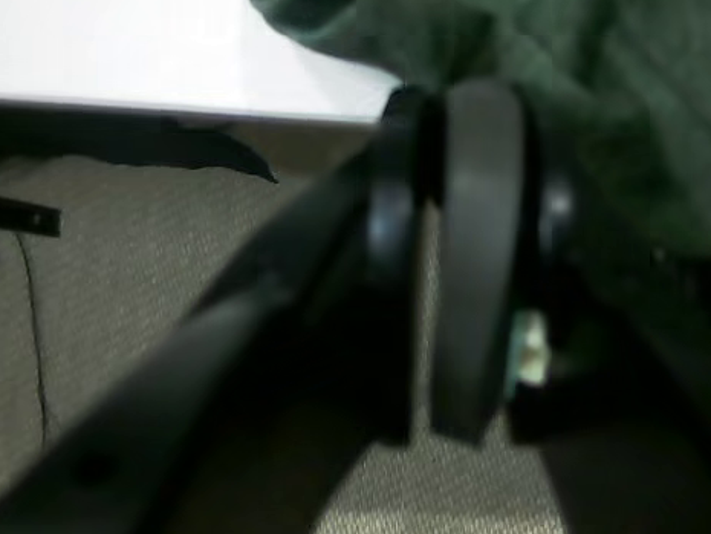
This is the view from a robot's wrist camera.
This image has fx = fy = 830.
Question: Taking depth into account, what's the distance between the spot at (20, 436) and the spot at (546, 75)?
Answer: Approx. 82.4 centimetres.

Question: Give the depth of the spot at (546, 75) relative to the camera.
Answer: Approx. 13.0 centimetres.

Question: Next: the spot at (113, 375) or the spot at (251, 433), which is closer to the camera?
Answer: The spot at (251, 433).

